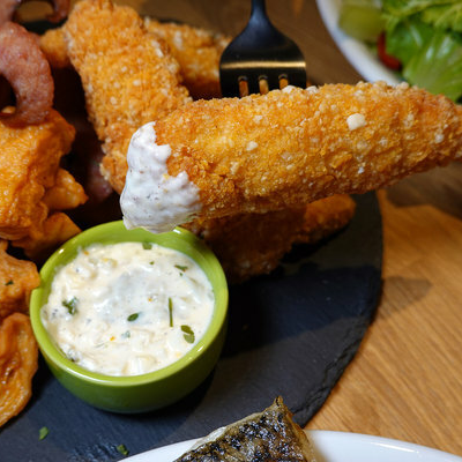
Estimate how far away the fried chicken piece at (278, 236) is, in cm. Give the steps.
Endpoints: (189, 230), (354, 200)
Actual size ≈ 7.4 cm
Size in pixels = √((354 - 189)² + (230 - 200)²) = 168 px
Focal length ≈ 710 px
Distance from the camera = focal length · actual size / size in pixels = 710 · 7.4 / 168 = 31.3 cm
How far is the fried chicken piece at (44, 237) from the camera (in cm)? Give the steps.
Endpoints: (23, 253), (71, 219)
Actual size ≈ 2.5 cm
Size in pixels = √((71 - 23)² + (253 - 219)²) = 59 px
Distance from the camera = focal length · actual size / size in pixels = 710 · 2.5 / 59 = 30.1 cm
